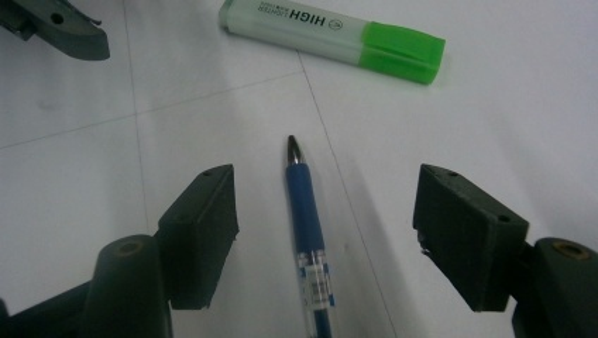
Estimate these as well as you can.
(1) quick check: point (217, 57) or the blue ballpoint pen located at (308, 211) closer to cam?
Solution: the blue ballpoint pen located at (308, 211)
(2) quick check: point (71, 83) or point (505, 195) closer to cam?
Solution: point (505, 195)
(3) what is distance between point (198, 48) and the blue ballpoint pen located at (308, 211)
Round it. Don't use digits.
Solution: eleven centimetres
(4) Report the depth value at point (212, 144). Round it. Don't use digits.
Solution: fifteen centimetres
